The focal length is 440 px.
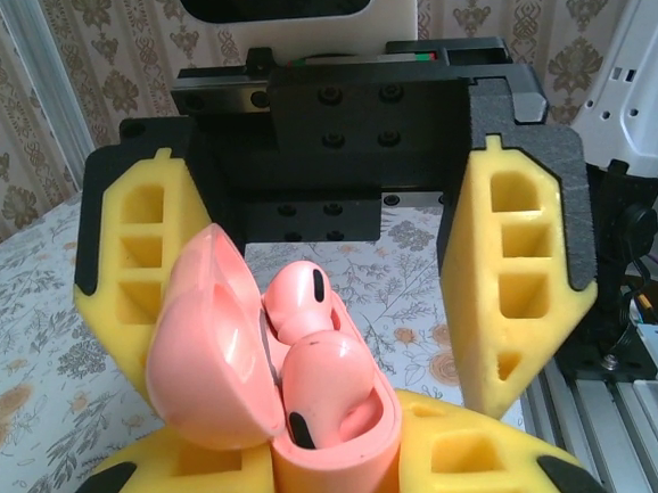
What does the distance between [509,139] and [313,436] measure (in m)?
0.08

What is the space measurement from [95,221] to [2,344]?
0.47 metres

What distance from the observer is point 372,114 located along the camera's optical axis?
0.394 feet

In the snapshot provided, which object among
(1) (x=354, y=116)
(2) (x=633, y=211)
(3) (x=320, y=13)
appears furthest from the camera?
(2) (x=633, y=211)

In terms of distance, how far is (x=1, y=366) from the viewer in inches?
17.11

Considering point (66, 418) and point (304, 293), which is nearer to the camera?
point (304, 293)

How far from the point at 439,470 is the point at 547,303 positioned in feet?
0.15

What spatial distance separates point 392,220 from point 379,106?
497 millimetres

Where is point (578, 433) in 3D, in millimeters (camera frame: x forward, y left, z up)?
(321, -183, -137)

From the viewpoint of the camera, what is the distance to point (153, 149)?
11.2 centimetres

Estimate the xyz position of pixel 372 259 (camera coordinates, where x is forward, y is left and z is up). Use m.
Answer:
(0.534, -0.053, -0.015)

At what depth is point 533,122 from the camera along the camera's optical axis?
0.10 meters

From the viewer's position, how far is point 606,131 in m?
0.33

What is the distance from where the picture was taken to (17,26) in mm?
690

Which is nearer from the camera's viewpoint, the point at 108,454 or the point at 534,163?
the point at 534,163

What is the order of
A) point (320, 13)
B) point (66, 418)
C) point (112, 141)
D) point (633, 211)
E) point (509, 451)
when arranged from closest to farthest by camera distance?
1. point (509, 451)
2. point (320, 13)
3. point (633, 211)
4. point (66, 418)
5. point (112, 141)

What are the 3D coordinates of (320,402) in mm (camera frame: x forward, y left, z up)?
(67, 1, -24)

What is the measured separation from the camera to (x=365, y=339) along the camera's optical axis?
42.0 centimetres

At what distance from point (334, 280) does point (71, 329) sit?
29.0cm

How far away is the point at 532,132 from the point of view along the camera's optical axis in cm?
10.4

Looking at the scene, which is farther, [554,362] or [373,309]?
[373,309]

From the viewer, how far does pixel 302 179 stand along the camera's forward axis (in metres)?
0.14

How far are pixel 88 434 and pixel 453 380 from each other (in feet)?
1.00
